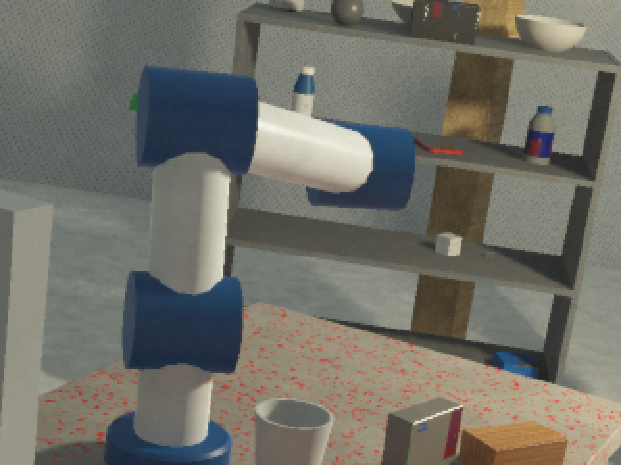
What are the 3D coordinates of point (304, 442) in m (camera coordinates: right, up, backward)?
(-0.005, -0.180, -1.169)

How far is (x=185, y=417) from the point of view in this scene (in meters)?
1.221

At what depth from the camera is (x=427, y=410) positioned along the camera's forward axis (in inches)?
50.95

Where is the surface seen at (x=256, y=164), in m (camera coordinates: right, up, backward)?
(-0.050, 0.063, -1.274)

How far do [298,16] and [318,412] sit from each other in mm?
1678

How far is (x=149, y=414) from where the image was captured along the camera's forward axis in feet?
4.011

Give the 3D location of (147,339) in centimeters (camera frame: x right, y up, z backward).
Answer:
(-14.1, -9.2, -118.1)

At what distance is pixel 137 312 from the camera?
1.178m

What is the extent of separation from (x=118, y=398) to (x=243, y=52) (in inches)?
56.85

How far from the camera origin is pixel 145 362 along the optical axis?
3.927 feet

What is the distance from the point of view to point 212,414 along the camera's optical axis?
1.402 meters

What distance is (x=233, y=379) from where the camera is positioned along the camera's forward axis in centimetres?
150.7

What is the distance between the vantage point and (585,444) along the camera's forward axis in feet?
4.778

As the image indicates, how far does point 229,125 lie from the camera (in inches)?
46.90
